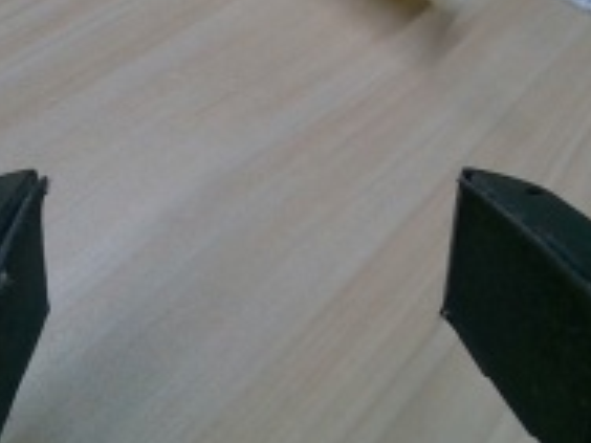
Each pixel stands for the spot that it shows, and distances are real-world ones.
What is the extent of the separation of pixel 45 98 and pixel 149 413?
8.2cm

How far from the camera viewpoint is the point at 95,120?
0.551 ft

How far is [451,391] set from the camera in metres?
0.17

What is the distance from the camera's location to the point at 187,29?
19.5cm

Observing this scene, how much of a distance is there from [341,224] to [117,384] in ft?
0.23

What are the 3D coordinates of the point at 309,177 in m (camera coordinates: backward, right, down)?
(-0.185, 0.003, -0.012)

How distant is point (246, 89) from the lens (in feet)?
0.63

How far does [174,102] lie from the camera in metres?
0.18

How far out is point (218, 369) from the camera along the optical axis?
0.492 feet

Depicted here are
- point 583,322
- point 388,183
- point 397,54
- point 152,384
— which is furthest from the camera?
point 397,54

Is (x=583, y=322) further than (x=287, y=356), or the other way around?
(x=287, y=356)

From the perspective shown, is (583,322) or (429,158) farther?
(429,158)

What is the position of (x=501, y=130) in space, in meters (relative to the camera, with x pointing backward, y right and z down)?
(-0.221, 0.062, -0.028)

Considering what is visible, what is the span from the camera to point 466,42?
23.7 cm

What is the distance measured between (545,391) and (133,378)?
8.4 cm

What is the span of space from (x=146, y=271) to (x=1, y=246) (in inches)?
3.06

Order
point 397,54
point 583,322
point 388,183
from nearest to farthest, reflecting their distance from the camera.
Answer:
1. point 583,322
2. point 388,183
3. point 397,54

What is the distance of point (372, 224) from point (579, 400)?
0.11 metres

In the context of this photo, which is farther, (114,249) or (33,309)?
(114,249)

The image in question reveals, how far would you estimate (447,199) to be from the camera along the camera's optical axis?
7.82 inches

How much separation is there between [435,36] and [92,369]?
0.16 m

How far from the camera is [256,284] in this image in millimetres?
163

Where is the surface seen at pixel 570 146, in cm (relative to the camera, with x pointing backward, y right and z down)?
(-22.8, 8.4, -2.4)
